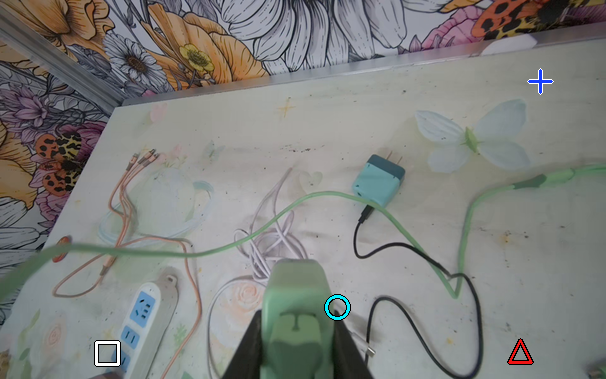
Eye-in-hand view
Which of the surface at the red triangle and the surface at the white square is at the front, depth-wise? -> The surface at the red triangle.
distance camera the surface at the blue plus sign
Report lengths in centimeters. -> 23.3 cm.
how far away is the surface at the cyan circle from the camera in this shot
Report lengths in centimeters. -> 22.8 cm.
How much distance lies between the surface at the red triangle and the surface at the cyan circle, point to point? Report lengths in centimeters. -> 14.9 cm.
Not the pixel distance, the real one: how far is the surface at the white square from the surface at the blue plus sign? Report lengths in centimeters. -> 64.7 cm.
